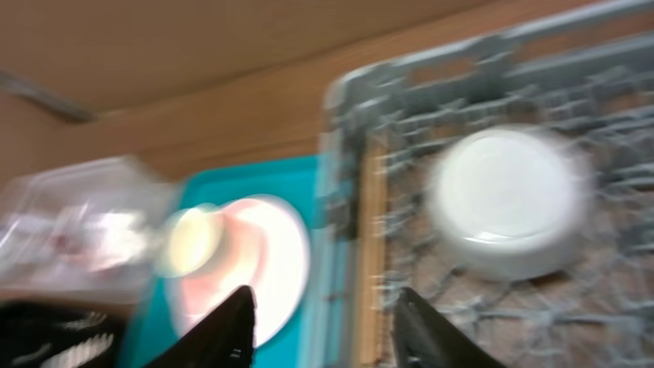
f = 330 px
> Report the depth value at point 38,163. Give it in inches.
Close to 34.6 in.
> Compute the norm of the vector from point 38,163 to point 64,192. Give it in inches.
They're about 13.7 in apart.
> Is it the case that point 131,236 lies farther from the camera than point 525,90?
yes
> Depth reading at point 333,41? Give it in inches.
Roughly 20.3 in.
